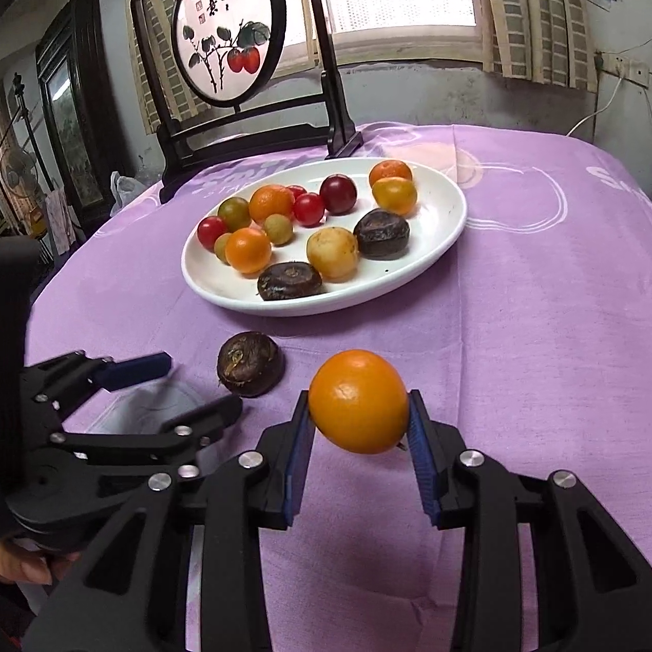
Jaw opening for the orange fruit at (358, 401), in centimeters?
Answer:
The orange fruit at (358, 401): about 3.5 centimeters.
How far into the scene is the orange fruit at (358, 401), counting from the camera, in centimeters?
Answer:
The depth is 9.9 centimeters.
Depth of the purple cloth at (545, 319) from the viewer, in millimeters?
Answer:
177 millimeters from the camera.
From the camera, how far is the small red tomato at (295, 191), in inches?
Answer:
12.0 inches from the camera.
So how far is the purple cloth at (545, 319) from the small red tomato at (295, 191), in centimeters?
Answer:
Estimated: 26.3 centimeters.
